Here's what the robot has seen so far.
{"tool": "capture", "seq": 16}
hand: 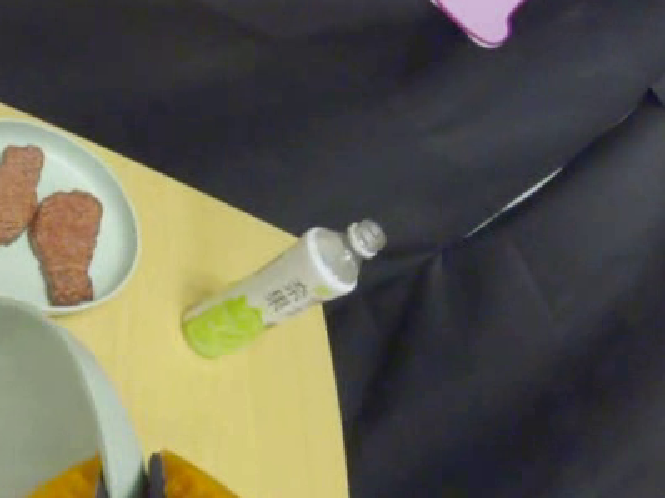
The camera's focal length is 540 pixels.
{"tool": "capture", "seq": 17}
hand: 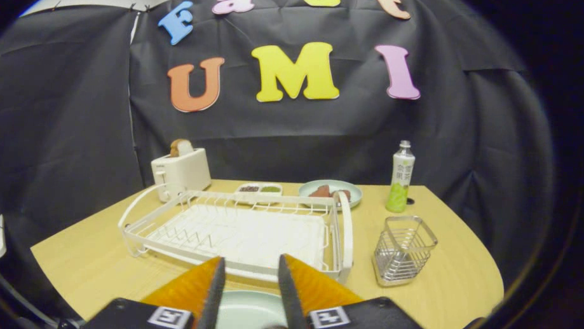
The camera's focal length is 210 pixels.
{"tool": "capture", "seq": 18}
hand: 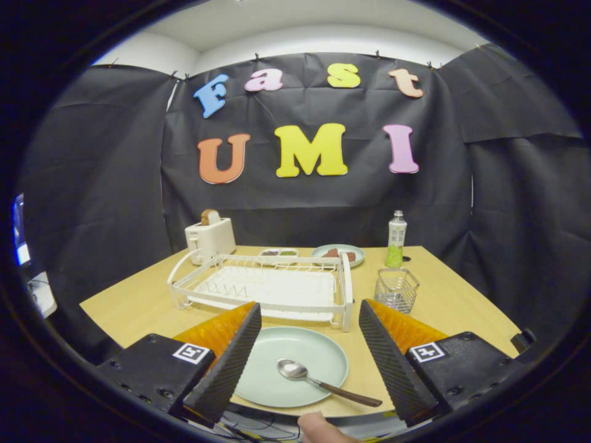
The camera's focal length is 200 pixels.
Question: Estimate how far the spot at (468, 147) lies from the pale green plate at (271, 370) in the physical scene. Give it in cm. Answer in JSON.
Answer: {"result_cm": 134}

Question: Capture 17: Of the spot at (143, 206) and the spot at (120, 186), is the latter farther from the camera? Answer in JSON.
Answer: {"result": true}

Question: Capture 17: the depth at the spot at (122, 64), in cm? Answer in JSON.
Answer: {"result_cm": 74}

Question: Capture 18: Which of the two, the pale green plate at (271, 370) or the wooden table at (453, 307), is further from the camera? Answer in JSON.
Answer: {"result": "wooden table"}

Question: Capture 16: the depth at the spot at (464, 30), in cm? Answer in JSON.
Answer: {"result_cm": 64}

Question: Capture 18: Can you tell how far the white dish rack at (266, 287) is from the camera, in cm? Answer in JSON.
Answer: {"result_cm": 52}

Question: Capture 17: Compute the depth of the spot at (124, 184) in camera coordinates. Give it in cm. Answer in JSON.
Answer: {"result_cm": 86}

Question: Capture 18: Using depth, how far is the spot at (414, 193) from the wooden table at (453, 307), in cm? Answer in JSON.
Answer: {"result_cm": 71}

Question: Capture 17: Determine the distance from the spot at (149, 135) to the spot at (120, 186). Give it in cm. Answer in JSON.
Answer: {"result_cm": 37}

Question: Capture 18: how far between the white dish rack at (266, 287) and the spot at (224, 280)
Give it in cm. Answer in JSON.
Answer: {"result_cm": 14}

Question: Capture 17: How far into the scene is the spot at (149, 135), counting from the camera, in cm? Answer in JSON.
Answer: {"result_cm": 91}

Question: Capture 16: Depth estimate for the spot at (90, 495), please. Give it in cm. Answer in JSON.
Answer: {"result_cm": 11}

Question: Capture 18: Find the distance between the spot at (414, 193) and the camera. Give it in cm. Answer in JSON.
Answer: {"result_cm": 85}

